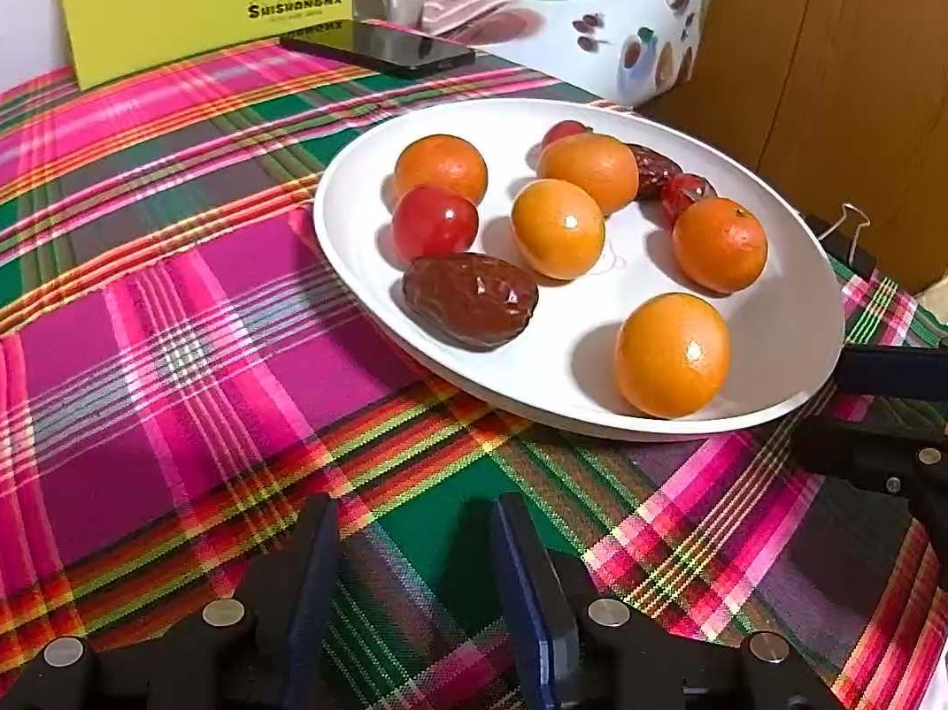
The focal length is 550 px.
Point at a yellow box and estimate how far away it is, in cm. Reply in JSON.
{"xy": [160, 0], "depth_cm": 34.7}
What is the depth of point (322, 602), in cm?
9.0
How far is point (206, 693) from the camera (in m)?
0.059
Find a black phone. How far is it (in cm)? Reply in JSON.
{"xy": [362, 43], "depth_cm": 36.4}
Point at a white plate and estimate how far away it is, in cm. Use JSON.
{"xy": [549, 375], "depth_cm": 15.3}
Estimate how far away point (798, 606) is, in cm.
10.7
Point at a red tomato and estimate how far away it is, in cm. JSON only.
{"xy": [436, 219], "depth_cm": 16.8}
